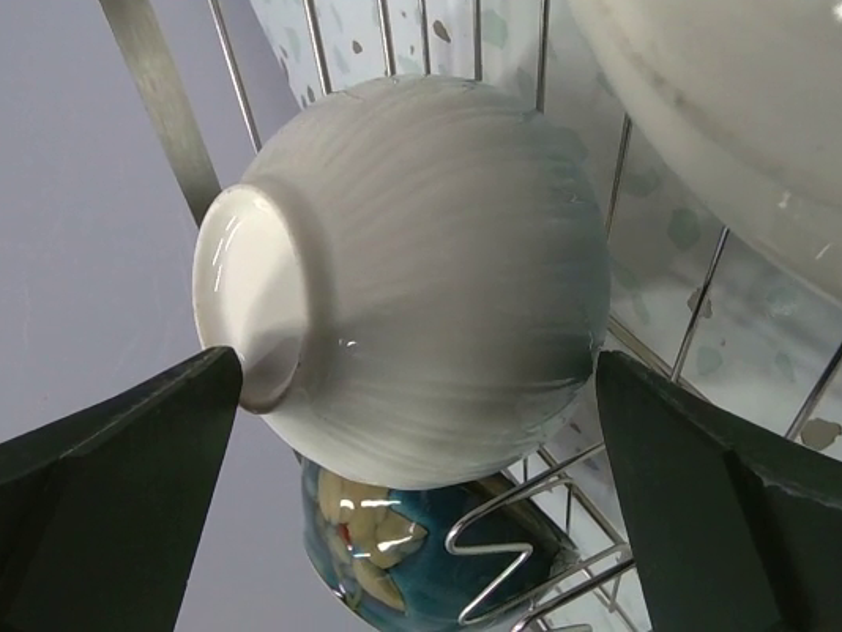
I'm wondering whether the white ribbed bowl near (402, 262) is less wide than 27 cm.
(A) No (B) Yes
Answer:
(B)
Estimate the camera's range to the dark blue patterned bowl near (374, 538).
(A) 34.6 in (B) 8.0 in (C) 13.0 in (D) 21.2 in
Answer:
(B)
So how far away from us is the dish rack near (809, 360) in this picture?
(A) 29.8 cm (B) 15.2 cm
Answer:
(B)
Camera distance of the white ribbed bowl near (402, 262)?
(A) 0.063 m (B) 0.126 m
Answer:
(B)
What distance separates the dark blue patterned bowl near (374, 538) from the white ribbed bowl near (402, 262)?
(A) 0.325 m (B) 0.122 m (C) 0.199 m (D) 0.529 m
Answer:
(B)
